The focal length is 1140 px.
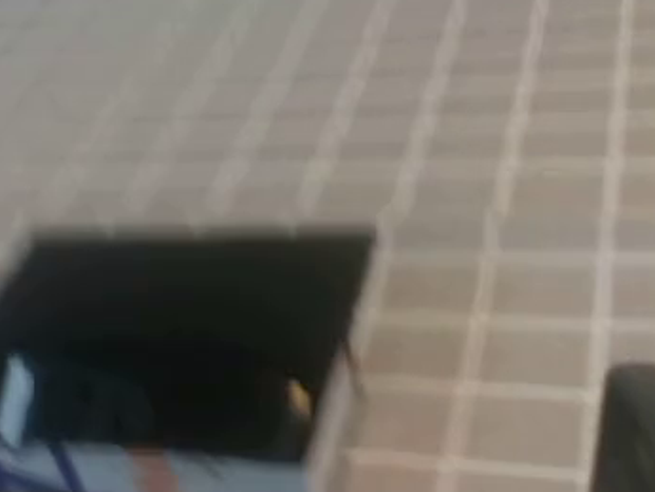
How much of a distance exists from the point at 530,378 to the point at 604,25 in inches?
10.28

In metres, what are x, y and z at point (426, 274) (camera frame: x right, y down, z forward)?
(0.043, 0.012, 0.498)

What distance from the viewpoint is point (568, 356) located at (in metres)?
0.452

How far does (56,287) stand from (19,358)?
0.035m

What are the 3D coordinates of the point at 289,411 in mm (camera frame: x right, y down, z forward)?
(-13, 56, 389)

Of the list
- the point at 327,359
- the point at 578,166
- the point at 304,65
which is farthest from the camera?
the point at 304,65

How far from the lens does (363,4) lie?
693 millimetres

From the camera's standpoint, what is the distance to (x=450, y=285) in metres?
0.491

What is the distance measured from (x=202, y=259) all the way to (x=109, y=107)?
9.12 inches

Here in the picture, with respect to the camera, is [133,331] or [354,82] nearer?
[133,331]

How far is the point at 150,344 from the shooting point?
41.9cm

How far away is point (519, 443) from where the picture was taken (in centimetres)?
42.4

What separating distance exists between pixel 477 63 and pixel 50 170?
23.7cm

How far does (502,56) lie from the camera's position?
2.044ft

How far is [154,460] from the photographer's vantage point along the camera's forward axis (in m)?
0.394

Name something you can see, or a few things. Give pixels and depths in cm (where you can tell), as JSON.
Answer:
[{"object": "case", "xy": [124, 475], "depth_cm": 40.4}, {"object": "glasses", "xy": [169, 397]}]

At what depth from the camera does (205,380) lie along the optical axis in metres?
0.403
